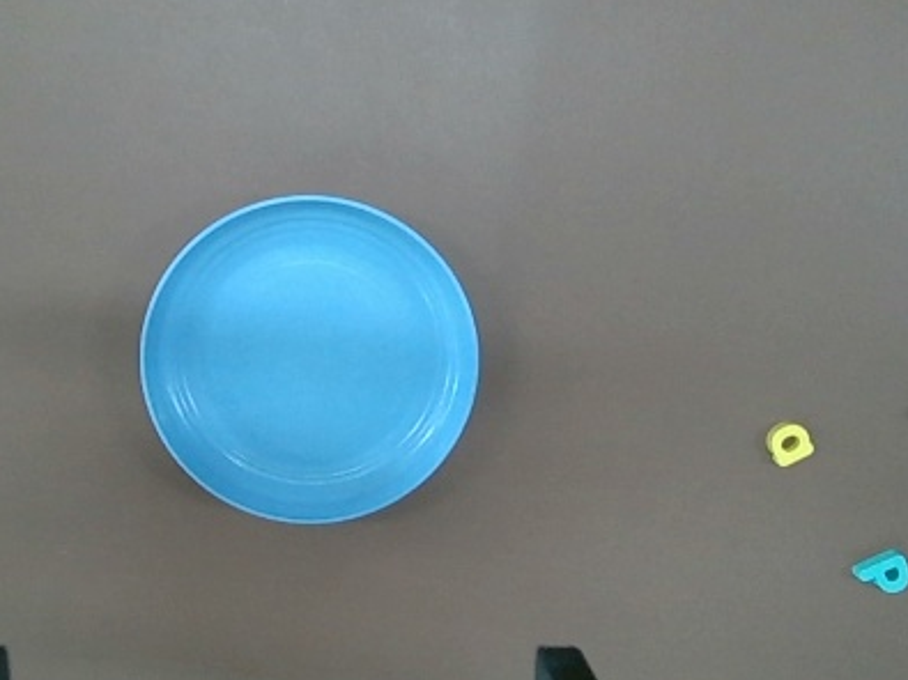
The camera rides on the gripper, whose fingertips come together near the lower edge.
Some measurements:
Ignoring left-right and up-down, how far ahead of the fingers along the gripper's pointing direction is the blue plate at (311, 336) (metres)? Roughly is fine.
0.38
